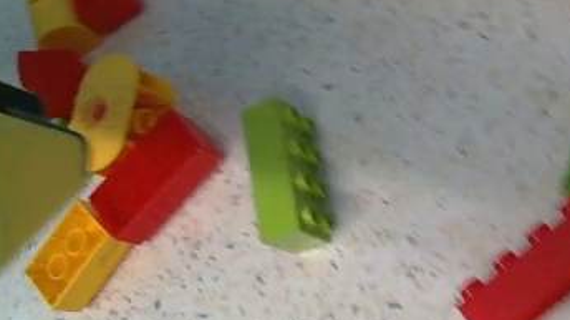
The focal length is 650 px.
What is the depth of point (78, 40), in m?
0.38
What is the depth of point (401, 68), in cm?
30.5
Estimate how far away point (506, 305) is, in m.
0.23
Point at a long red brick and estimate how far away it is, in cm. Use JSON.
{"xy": [542, 267], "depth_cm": 22.8}
